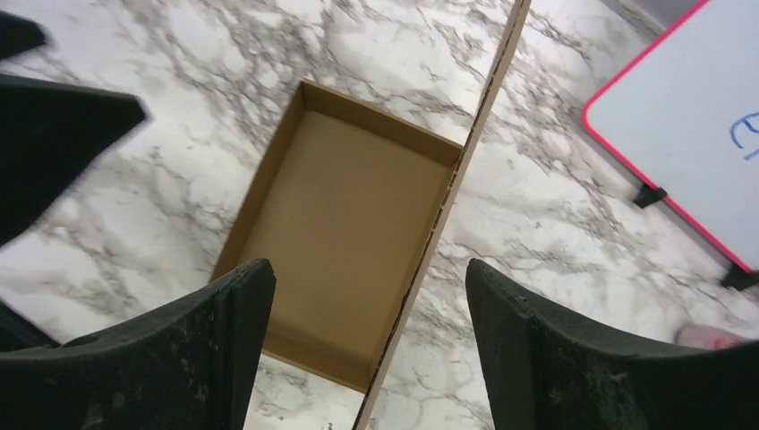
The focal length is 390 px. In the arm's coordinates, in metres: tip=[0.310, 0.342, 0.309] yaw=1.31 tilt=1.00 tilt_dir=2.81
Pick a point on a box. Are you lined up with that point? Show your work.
Box: pixel (344, 214)
Spot straight below the gripper: (353, 265)
Gap right in the image: about -0.011 m
Gap up in the image: about 0.057 m
Image right, in the arm's axes = (cos(yaw), sin(yaw)) = (cos(1.31), sin(1.31)) = (0.258, 0.966)
Image up, in the arm's axes = (-sin(yaw), cos(yaw)) = (-0.966, 0.258)
Move = gap right * image right + gap up * image up = -0.011 * (0.258, 0.966) + 0.057 * (-0.966, 0.258) = (-0.058, 0.004) m
Goal = tip + move = (0.310, 0.342) + (-0.058, 0.004) = (0.252, 0.346) m
Distance to move = sqrt((-0.058)^2 + 0.004^2) = 0.058 m
Lined up (within 0.02 m)? 0.058 >= 0.02, so no
